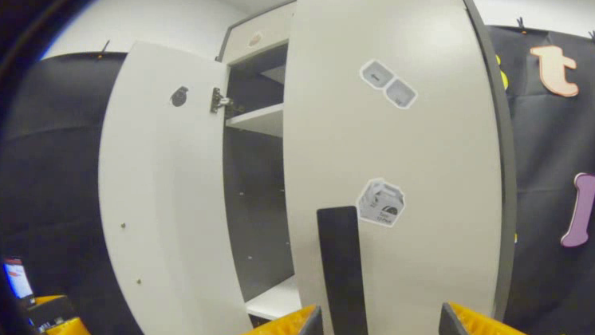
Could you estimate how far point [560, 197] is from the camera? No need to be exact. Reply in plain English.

The depth of point [560, 197] is 0.48 meters.

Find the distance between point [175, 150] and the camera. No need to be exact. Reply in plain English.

The depth at point [175, 150] is 0.41 meters.

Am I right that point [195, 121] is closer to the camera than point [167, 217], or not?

no

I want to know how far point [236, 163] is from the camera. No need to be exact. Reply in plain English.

Measured from the camera, point [236, 163] is 0.54 meters away.

